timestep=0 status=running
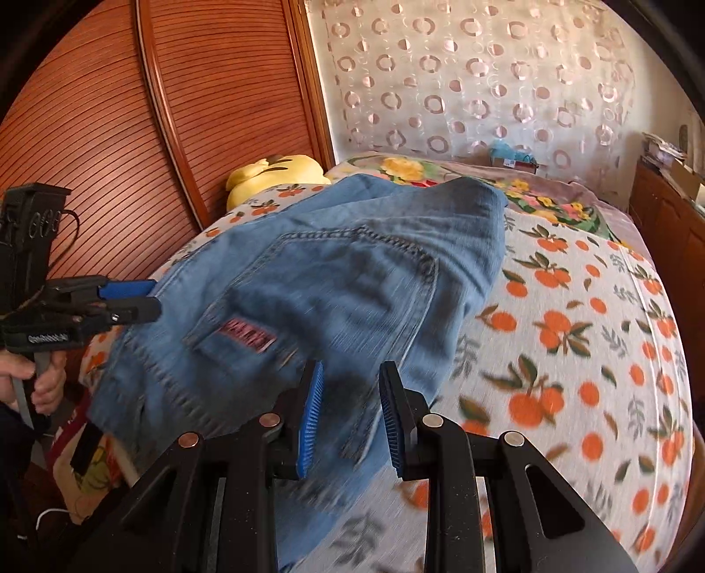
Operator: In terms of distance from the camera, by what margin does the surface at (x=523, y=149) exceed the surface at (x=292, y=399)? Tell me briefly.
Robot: It's 122.5 centimetres farther away.
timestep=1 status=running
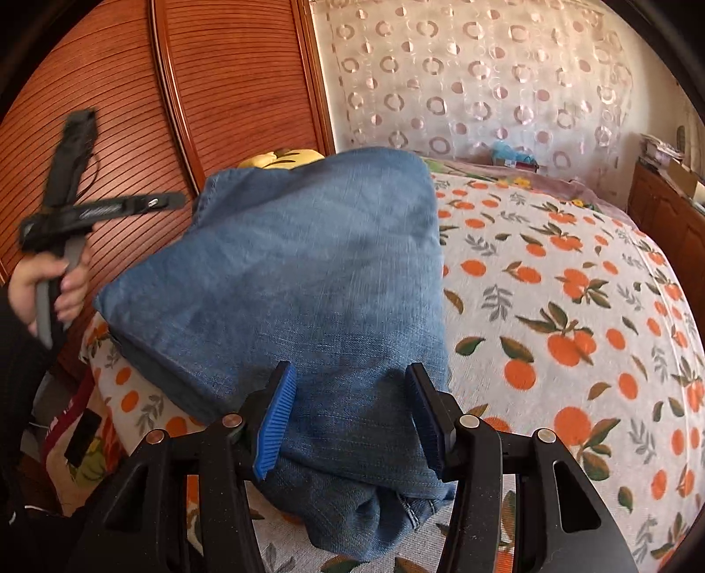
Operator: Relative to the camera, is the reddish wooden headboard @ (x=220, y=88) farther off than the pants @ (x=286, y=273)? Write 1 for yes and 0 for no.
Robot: 1
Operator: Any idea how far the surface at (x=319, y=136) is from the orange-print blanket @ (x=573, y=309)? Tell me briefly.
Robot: Roughly 131.7 centimetres in a straight line.
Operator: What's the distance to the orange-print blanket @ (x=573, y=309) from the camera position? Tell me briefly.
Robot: Around 14.9 centimetres.
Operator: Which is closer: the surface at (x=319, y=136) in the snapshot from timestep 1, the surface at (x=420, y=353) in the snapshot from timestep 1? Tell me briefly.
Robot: That's the surface at (x=420, y=353) in the snapshot from timestep 1.
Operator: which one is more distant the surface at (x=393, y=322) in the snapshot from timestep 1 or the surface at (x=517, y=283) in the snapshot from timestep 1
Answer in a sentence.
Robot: The farther one is the surface at (x=517, y=283) in the snapshot from timestep 1.
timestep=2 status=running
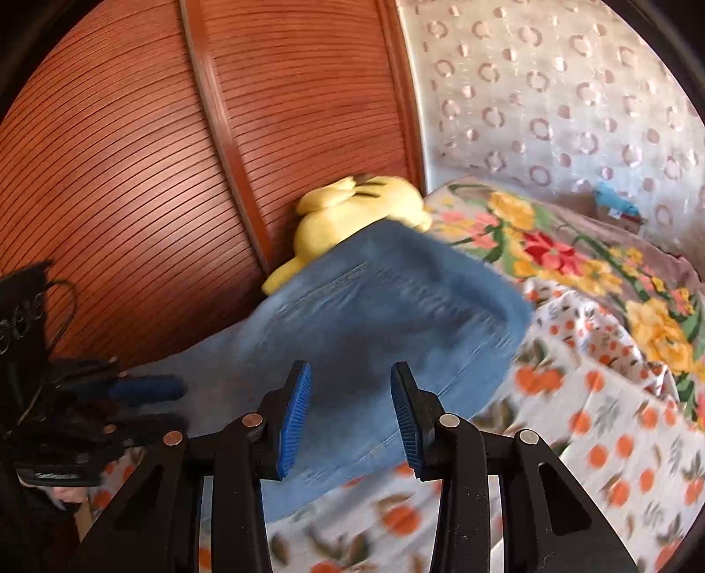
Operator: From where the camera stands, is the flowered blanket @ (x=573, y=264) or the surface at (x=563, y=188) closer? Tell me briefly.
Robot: The nearer one is the flowered blanket @ (x=573, y=264).
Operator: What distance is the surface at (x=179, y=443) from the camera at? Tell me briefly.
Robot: I'd say 6.2 centimetres.
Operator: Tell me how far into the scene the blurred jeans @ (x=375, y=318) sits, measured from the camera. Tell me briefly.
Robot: Roughly 15.8 centimetres from the viewpoint.
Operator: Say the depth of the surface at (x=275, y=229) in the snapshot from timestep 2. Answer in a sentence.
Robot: The surface at (x=275, y=229) in the snapshot from timestep 2 sits about 63.5 centimetres away.
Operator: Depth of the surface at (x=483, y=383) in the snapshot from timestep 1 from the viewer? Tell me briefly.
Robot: Its depth is about 12.9 centimetres.
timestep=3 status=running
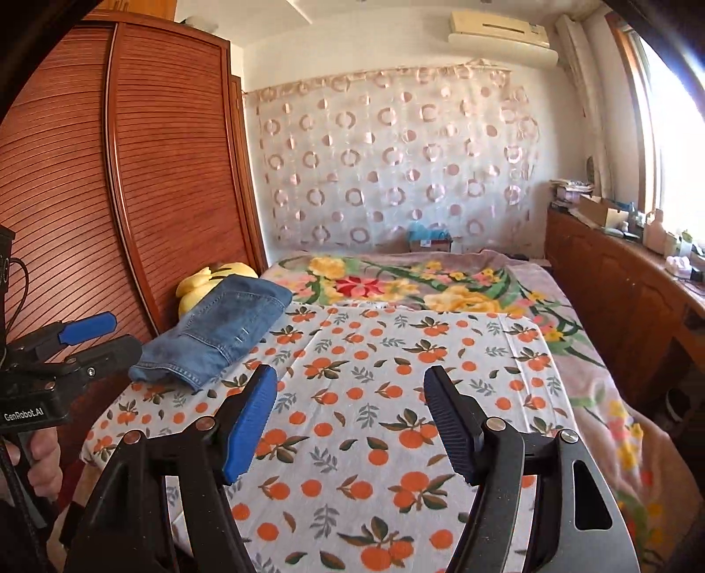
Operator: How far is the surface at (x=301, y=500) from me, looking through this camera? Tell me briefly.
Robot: 21.7 centimetres.
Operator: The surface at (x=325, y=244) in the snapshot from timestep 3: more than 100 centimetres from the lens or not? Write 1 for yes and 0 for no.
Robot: 1
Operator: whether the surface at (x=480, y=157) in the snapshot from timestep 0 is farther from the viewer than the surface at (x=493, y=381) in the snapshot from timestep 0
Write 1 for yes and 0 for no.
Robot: 1
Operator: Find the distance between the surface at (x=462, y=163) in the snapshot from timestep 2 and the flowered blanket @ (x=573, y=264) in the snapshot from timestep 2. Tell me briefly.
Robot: Roughly 134.1 centimetres in a straight line.
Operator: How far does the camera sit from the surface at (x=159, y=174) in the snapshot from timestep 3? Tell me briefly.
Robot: Estimated at 73.1 centimetres.
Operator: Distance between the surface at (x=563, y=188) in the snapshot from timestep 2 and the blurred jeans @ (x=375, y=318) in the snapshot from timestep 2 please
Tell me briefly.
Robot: Best guess: 180.1 centimetres.
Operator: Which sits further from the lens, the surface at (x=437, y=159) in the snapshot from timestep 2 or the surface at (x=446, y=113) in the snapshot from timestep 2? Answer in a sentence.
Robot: The surface at (x=437, y=159) in the snapshot from timestep 2 is deeper.
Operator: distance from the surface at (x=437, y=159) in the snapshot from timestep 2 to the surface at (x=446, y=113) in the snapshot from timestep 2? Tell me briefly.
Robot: About 36.6 centimetres apart.
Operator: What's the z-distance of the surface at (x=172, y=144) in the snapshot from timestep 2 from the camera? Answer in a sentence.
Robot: The surface at (x=172, y=144) in the snapshot from timestep 2 sits about 39.2 centimetres away.
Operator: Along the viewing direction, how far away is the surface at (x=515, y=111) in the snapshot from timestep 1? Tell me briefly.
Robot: 126.8 centimetres or so.
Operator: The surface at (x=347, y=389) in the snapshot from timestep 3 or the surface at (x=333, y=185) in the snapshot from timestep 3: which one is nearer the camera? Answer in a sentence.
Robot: It looks like the surface at (x=347, y=389) in the snapshot from timestep 3 is nearer.
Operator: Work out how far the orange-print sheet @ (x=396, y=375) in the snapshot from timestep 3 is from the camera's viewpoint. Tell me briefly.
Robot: That's 36.8 centimetres.
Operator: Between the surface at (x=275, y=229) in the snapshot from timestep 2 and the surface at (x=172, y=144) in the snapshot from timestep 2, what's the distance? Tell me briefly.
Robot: It comes to 32.7 centimetres.
